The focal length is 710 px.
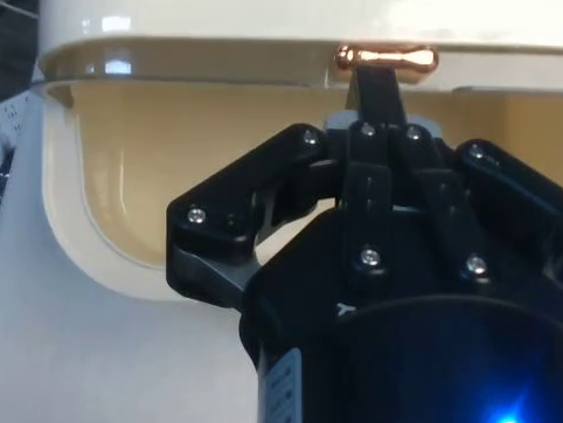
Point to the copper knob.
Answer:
(384, 60)

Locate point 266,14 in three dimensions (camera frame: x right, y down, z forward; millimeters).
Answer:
(-6, -83, 300)

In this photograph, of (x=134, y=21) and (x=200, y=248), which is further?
(x=134, y=21)

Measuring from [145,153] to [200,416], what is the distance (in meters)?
0.21

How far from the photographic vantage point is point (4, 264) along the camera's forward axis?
0.56m

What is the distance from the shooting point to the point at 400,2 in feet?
1.00

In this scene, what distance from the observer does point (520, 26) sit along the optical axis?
30.9cm

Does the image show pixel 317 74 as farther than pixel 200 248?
Yes

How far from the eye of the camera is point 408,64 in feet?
0.99

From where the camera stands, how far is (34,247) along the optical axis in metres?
0.56

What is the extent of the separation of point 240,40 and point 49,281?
33.2 centimetres

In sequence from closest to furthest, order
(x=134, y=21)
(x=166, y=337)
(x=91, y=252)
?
(x=134, y=21) → (x=91, y=252) → (x=166, y=337)

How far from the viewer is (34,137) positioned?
55.5 centimetres

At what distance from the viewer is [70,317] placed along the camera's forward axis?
0.56 m

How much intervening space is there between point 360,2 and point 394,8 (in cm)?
1.5

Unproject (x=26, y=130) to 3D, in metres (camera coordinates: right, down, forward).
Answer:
(-0.200, -0.064, 0.555)

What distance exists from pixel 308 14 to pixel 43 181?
197 mm

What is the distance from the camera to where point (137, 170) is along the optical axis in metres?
0.56
